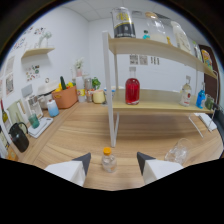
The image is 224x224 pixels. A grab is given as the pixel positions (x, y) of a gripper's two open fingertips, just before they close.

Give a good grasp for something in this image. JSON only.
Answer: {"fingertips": [[96, 157], [118, 163]]}

